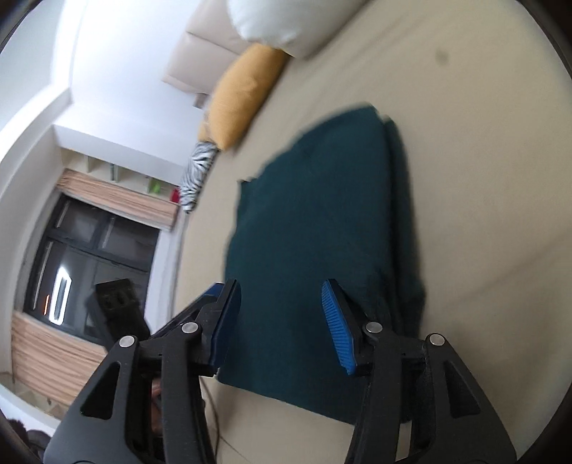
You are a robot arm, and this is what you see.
Q1. Tell me the distance from the viewpoint to point column 202, row 115. Give it in meters.
A1. Looks like 1.968m.

Q2. Tell me the distance from the viewpoint to point column 126, row 221. Give it in meters.
A2. Looks like 2.408m.

Q3. Tell me the distance from the viewpoint to point column 207, row 202. Give it in meters.
A3. Looks like 0.713m.

